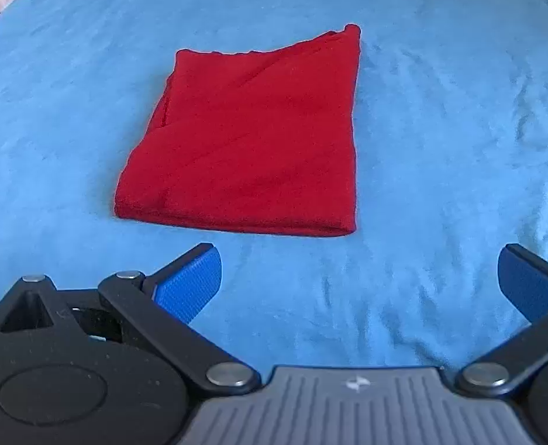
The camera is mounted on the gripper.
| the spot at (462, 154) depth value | 15.9 inches |
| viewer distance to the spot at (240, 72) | 19.0 inches |
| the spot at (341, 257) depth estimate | 14.3 inches |
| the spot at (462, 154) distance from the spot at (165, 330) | 15.7 inches |
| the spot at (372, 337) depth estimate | 12.6 inches |
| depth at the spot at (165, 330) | 3.1 inches |
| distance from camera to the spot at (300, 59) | 18.8 inches |
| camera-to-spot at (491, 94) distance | 17.6 inches |
